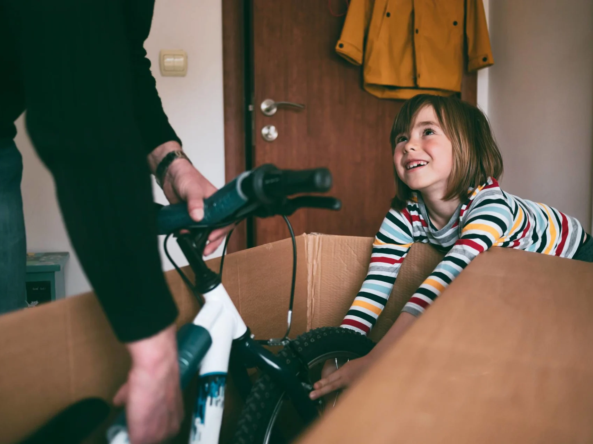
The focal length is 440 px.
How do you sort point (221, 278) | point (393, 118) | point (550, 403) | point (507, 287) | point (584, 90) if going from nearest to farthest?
1. point (550, 403)
2. point (507, 287)
3. point (221, 278)
4. point (584, 90)
5. point (393, 118)

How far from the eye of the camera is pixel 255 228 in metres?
1.60

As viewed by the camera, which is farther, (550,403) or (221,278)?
(221,278)

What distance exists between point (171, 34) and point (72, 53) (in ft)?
4.73

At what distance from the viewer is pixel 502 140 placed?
6.14 ft

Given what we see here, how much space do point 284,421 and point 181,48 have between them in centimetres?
138

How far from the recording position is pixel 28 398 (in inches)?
14.0

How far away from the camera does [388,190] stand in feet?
6.00

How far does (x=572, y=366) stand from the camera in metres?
0.29

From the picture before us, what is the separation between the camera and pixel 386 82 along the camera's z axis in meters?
1.65

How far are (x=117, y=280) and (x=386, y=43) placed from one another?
1.61 metres

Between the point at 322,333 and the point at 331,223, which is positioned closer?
the point at 322,333

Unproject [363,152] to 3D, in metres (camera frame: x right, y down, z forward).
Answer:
(0.27, -0.28, 1.76)

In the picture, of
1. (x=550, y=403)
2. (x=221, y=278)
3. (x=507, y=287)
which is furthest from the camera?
(x=221, y=278)

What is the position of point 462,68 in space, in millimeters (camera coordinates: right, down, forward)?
(713, -658, 1881)

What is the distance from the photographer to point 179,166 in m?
0.53

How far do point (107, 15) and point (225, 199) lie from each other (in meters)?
0.17

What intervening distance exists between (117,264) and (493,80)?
2024 millimetres

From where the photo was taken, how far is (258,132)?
156cm

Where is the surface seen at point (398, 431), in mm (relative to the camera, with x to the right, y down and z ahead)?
(50, 102, 212)

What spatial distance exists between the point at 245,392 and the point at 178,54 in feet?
4.26

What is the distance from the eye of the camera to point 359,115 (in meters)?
1.74

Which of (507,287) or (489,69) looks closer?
(507,287)
